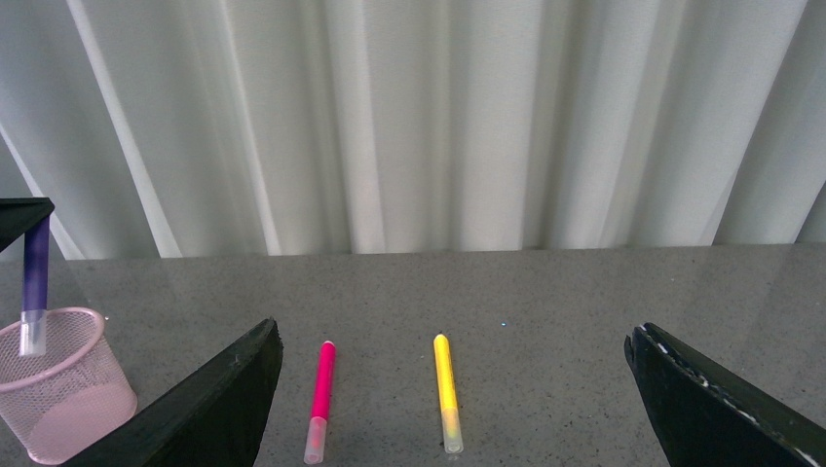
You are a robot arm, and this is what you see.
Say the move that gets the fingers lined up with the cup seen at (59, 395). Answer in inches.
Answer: 8.9 left, 8.6 down
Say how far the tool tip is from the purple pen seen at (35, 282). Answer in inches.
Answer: 13.6
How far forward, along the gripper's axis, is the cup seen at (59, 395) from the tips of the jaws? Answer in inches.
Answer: 8.9
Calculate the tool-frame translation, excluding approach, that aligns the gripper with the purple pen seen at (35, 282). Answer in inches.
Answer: 8.6 left, 5.4 down
